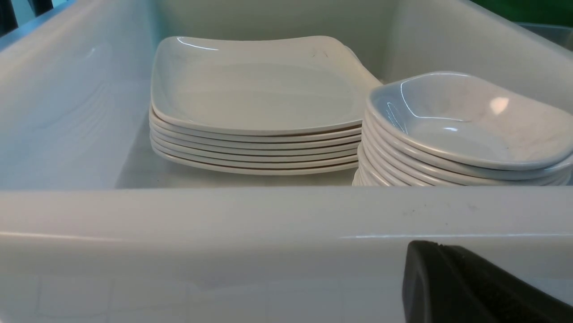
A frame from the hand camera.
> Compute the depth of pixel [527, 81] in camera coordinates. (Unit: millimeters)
324 millimeters
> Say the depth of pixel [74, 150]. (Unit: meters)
0.303 meters
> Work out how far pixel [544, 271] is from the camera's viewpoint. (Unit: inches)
5.7 inches
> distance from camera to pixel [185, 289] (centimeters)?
14.1 centimeters
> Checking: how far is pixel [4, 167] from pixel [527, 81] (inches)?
14.5 inches
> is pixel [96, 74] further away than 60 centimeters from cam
no
